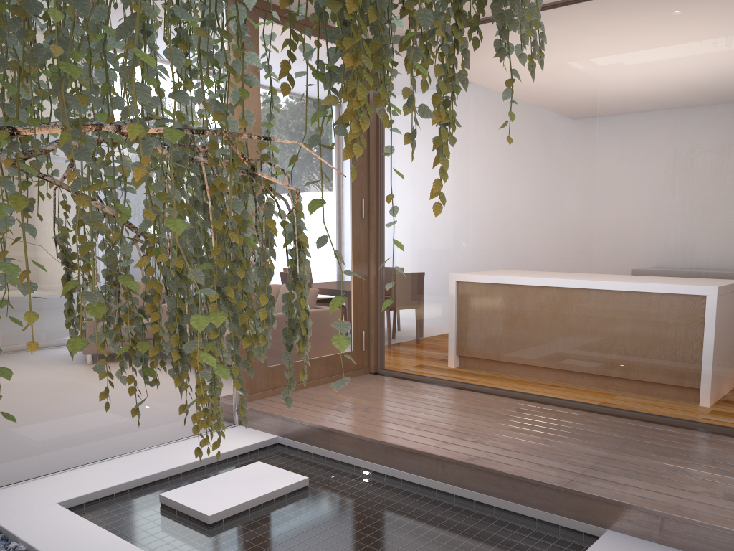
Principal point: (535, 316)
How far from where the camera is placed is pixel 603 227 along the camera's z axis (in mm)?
3603

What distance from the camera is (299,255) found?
3.92 ft

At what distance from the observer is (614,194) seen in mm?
3546

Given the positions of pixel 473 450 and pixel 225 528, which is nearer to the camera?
pixel 225 528

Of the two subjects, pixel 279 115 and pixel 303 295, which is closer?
pixel 303 295

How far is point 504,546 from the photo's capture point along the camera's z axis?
2.43 meters

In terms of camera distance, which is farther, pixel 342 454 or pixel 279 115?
pixel 279 115

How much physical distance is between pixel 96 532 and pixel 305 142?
8.51ft

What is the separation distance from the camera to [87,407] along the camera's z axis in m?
3.07

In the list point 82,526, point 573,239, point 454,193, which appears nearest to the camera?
point 82,526

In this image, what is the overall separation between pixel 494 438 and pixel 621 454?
67 centimetres

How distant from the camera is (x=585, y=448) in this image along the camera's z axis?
303 cm

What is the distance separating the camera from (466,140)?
407 centimetres

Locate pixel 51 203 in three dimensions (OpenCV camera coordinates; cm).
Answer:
(-231, -54, 286)

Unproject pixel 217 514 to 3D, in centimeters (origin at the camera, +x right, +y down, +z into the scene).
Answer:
(-135, 85, 258)

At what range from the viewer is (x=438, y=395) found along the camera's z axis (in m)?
4.03

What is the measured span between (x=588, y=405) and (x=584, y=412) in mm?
96

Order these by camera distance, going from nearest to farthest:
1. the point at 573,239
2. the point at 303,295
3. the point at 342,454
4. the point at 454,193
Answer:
the point at 303,295 → the point at 342,454 → the point at 573,239 → the point at 454,193

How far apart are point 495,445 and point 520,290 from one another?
1.22m

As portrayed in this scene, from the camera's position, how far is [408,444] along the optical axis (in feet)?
10.1

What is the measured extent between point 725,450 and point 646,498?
768 millimetres

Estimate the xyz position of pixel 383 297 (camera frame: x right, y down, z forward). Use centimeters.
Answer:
(-117, -14, 461)

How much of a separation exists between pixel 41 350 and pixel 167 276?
209 cm
